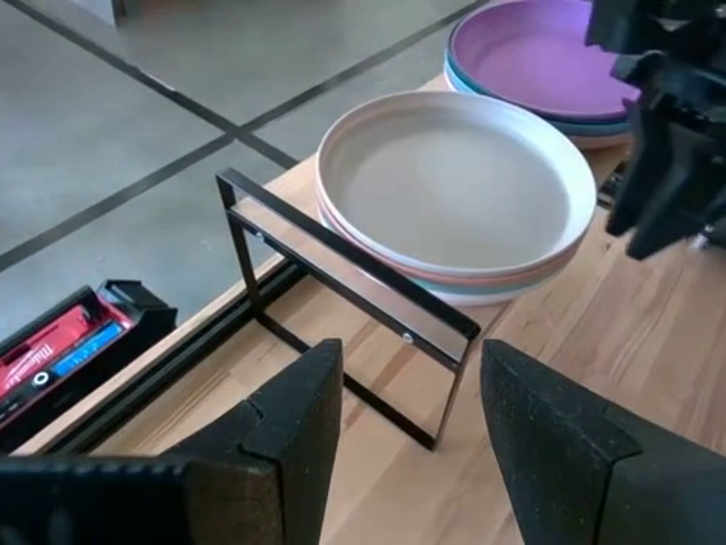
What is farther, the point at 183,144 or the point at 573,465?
the point at 183,144

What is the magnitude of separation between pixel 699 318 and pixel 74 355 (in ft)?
3.363

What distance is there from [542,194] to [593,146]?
0.095 metres

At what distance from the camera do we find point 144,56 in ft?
8.728

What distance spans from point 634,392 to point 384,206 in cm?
29.0

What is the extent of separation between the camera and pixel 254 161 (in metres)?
2.076

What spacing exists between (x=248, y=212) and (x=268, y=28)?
2994 mm

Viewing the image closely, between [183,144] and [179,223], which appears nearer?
[179,223]

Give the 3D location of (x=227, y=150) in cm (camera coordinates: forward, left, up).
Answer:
(211.9, 58.1, 52.3)

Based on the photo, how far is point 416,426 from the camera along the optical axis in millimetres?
405

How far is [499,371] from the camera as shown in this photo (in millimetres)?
91

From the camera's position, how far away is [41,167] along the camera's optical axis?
200.7cm

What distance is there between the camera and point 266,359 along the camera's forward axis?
441 millimetres

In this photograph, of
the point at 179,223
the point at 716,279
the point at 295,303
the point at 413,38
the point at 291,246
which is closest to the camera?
the point at 291,246

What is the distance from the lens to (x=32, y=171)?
199.0 centimetres

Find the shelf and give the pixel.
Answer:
[341, 265]

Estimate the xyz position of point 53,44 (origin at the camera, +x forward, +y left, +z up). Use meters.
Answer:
(2.711, 1.698, 1.250)

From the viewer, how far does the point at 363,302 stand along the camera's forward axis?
0.306 meters
